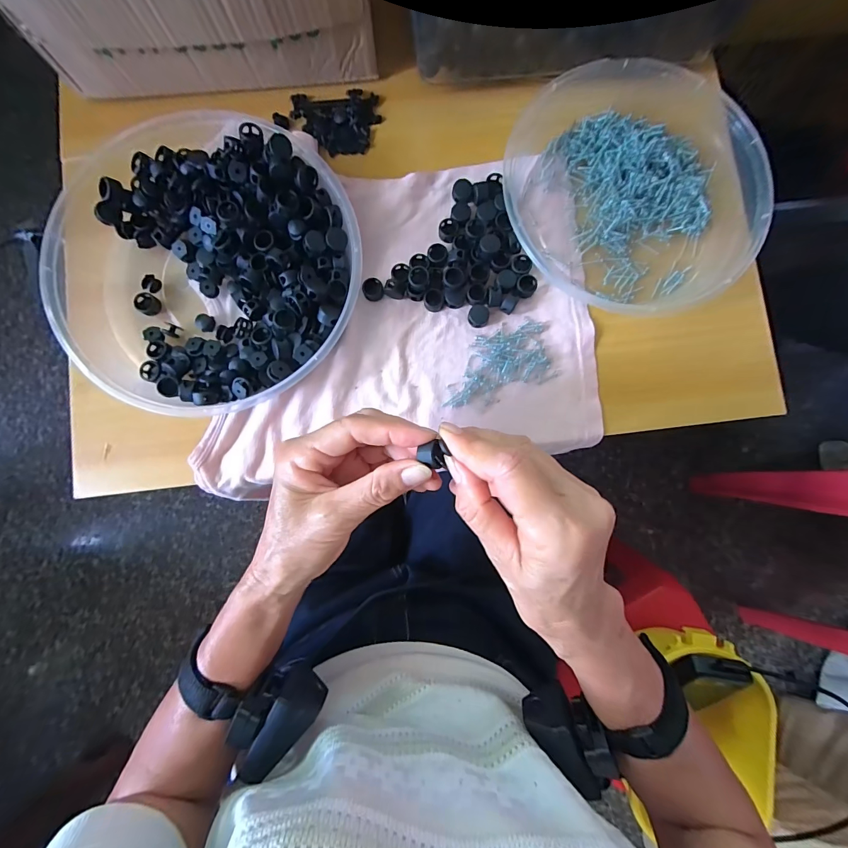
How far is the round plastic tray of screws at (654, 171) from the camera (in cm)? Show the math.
Opposite edges: (503, 190), (774, 190)
Real span: about 22.7 cm
Apparent span = 774 - 503 = 271 px
Focal length: about 370 px
Distance from the camera = focal length * real span / apparent span = 370 * 22.7 / 271 = 31.0 cm
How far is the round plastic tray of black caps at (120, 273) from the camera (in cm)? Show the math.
Opposite edges: (37, 265), (363, 263)
Real span: about 26.2 cm
Apparent span = sqrt((363 - 37)^2 + (265 - 263)^2) = 326 px
Distance from the camera = focal length * real span / apparent span = 370 * 26.2 / 326 = 29.7 cm
